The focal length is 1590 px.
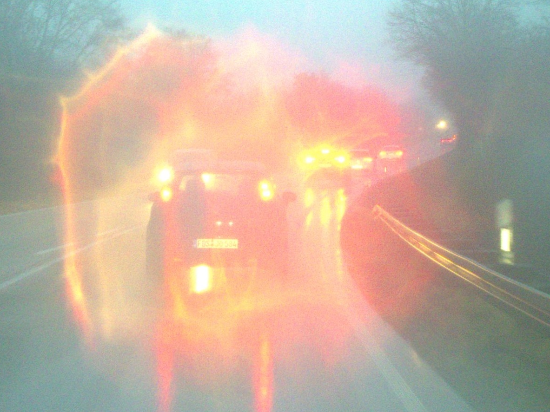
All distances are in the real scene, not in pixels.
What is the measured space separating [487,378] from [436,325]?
8.97ft

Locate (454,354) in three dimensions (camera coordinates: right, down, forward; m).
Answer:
(1.38, 1.14, 12.36)

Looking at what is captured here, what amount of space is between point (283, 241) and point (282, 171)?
0.78 meters

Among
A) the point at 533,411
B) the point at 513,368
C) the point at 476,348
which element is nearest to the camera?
the point at 533,411

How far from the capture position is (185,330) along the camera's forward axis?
56.9 feet

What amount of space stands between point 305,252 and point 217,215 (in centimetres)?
103

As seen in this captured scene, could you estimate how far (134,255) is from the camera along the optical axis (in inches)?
682

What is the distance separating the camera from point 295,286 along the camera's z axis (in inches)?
677

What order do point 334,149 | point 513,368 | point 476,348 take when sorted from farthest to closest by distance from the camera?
1. point 334,149
2. point 476,348
3. point 513,368

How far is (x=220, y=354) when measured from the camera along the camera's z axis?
56.8 feet

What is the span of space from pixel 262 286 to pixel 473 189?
449 cm

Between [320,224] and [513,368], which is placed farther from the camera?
[320,224]

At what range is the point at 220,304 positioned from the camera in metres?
17.3

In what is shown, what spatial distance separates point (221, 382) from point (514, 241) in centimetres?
501

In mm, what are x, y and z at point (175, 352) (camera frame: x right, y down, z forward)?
(-1074, 1565, 17153)

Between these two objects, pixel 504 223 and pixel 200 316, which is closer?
pixel 504 223

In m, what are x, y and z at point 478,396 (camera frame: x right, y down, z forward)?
(1.31, 1.22, 10.34)

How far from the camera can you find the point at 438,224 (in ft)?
44.1

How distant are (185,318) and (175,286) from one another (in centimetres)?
38

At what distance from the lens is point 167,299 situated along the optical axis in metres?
17.3

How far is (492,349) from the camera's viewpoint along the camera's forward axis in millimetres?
12759

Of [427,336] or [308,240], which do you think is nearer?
[427,336]

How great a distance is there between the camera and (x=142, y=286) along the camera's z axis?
679 inches
